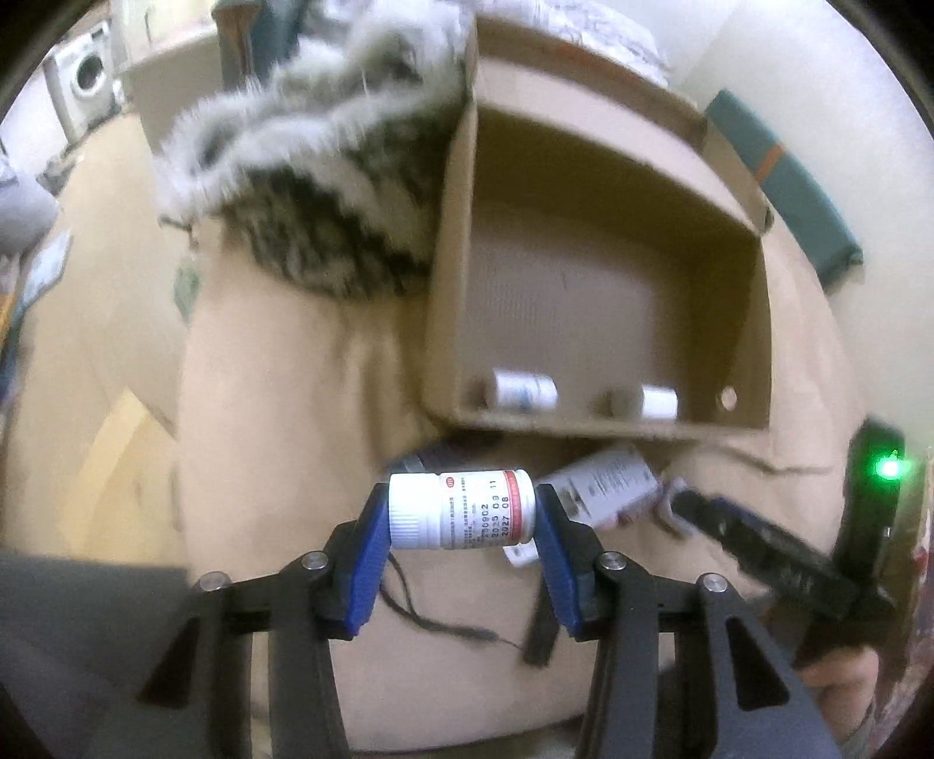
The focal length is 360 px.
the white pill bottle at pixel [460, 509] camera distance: 10.2 centimeters
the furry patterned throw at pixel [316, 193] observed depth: 20.6 centimeters
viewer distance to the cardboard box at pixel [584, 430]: 18.3 centimeters
